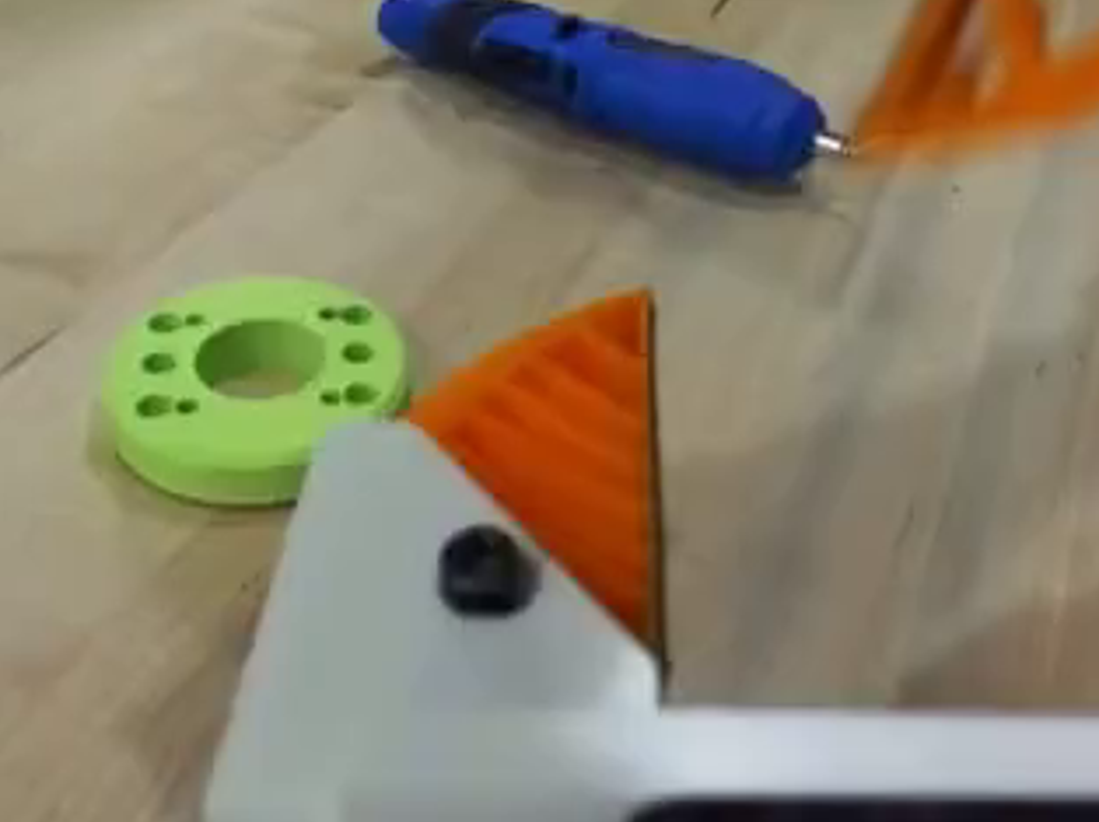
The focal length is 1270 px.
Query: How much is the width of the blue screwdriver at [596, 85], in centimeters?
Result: I'd put it at 4.7cm.
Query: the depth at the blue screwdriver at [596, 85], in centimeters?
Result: It's 53.7cm away.
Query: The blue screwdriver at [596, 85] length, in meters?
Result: Around 0.216m, longest side.
